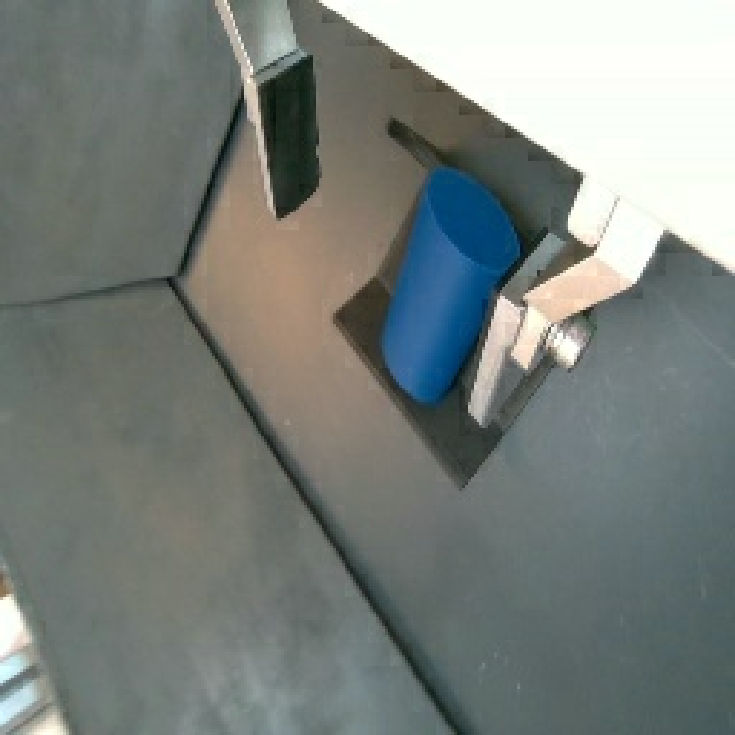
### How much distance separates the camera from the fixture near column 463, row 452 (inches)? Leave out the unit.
10.8

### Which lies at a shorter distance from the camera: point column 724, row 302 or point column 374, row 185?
point column 724, row 302

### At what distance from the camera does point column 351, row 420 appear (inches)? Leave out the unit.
13.7

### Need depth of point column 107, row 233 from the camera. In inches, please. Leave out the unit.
16.1

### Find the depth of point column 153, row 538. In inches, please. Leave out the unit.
14.1

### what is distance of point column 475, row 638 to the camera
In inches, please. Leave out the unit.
12.3

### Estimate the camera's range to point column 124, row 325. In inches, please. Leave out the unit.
16.7

